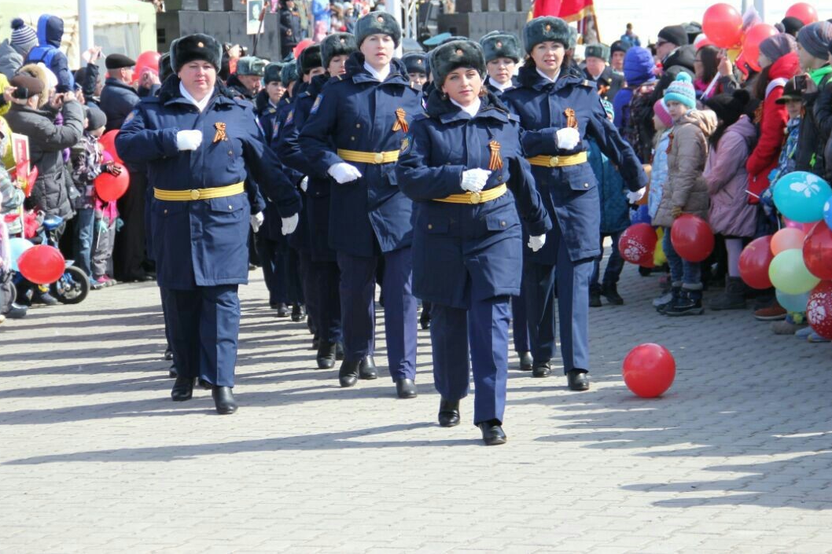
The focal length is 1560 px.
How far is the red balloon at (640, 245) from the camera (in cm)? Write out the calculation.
Endpoints: (638, 223), (638, 266)
True span ≈ 32.0 cm
Span in pixels = 266 - 223 = 43 px
Depth = focal length × true span / span in pixels = 1560 × 32.0 / 43 = 1160.9 cm
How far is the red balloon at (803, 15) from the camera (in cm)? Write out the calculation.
Endpoints: (785, 14), (817, 15)
True span ≈ 27.4 cm
Span in pixels = √((817 - 785)² + (15 - 14)²) = 32 px
Depth = focal length × true span / span in pixels = 1560 × 27.4 / 32 = 1335.8 cm
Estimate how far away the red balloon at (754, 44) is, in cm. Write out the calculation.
Endpoints: (765, 23), (743, 71)
True span ≈ 41.2 cm
Span in pixels = √((765 - 743)² + (71 - 23)²) = 53 px
Depth = focal length × true span / span in pixels = 1560 × 41.2 / 53 = 1212.7 cm
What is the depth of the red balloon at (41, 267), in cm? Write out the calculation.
Endpoints: (17, 264), (65, 264)
True span ≈ 35.4 cm
Span in pixels = 65 - 17 = 48 px
Depth = focal length × true span / span in pixels = 1560 × 35.4 / 48 = 1150.5 cm
